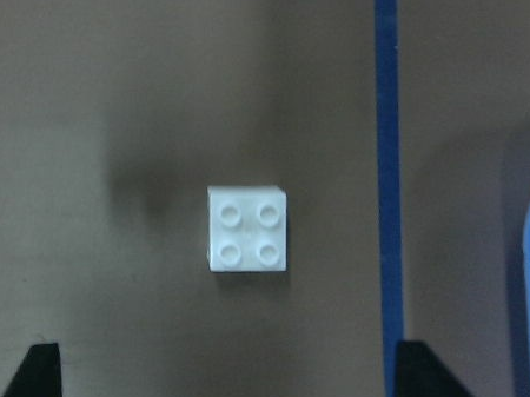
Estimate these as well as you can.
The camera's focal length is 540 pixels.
- For the fingers to point straight at the white block, how much horizontal and vertical travel is needed?
(1) right 0.5 inches, then down 1.0 inches
(2) right 0.5 inches, then up 1.0 inches
- (2) right 0.5 inches, then up 1.0 inches
- how far do I still have to push forward to be even with the white block
(1) 5.3 inches
(2) 2.4 inches
- (2) 2.4 inches
